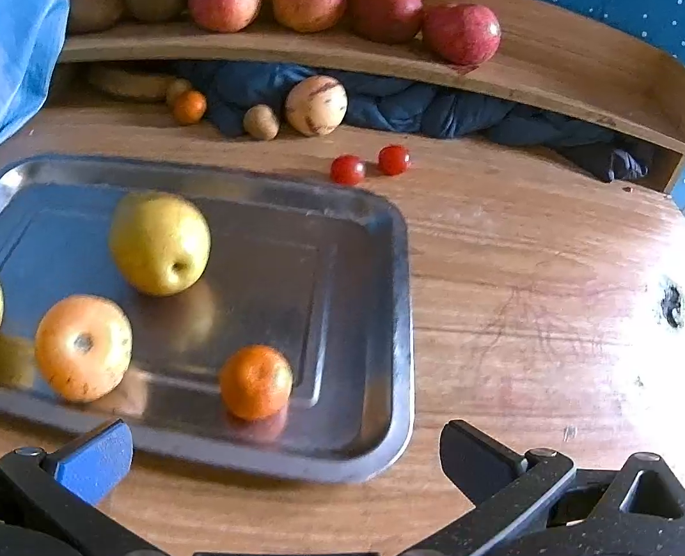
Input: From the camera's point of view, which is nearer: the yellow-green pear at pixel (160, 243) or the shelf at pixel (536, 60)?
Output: the yellow-green pear
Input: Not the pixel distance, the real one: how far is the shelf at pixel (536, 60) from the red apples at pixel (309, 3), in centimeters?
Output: 24.3 cm
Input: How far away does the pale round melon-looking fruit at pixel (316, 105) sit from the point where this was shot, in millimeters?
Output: 358 mm
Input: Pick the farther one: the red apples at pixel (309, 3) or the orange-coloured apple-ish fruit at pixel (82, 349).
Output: the red apples
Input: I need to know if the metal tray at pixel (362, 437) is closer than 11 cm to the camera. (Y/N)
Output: N
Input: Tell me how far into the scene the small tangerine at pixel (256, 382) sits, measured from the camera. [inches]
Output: 7.9 in
